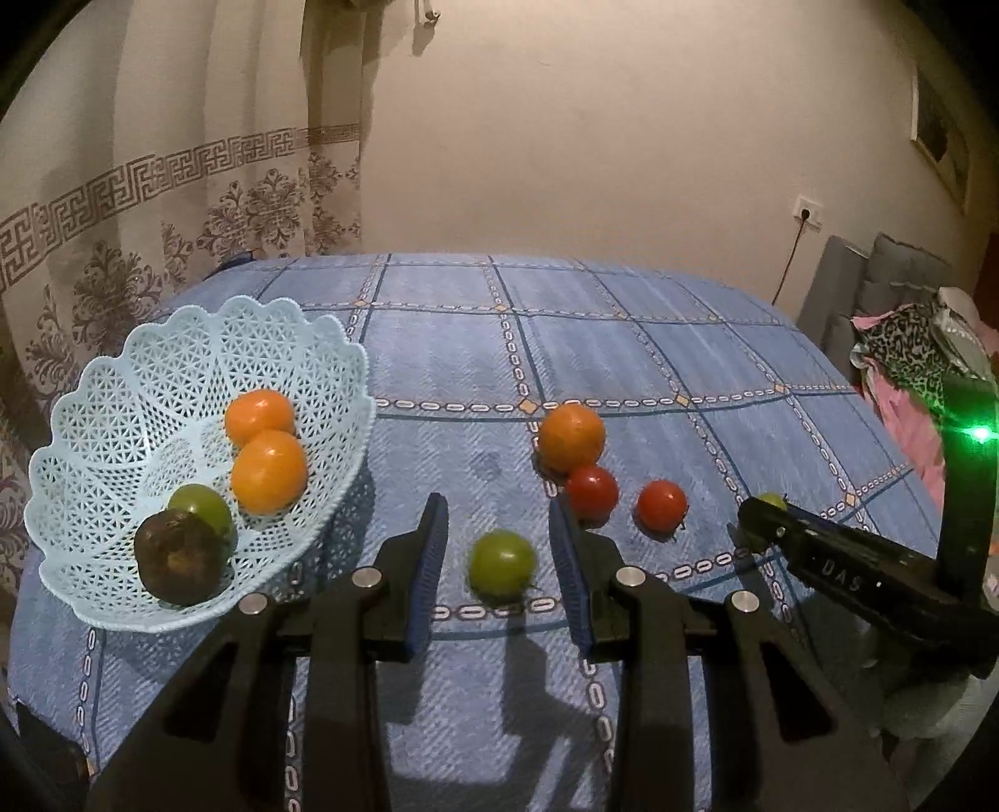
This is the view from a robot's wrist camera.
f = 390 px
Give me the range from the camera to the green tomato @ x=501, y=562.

~14.7 centimetres

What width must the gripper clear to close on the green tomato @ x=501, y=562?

~2.7 centimetres

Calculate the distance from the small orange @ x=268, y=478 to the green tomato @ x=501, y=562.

~11.1 centimetres

